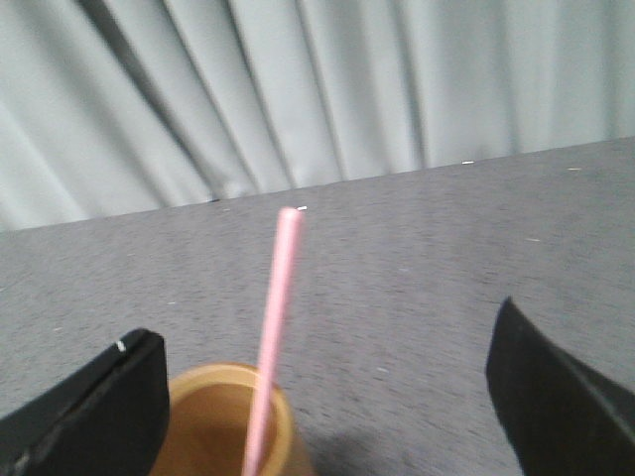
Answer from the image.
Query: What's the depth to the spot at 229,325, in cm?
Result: Around 48.0 cm.
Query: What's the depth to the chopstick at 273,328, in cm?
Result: Around 24.2 cm.
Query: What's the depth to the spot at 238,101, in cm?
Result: Around 59.2 cm.
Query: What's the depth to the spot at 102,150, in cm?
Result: Around 64.9 cm.
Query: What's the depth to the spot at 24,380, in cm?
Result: Around 47.9 cm.
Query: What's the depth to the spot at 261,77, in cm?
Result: Around 57.6 cm.
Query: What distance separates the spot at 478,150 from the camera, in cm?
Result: Roughly 61.6 cm.
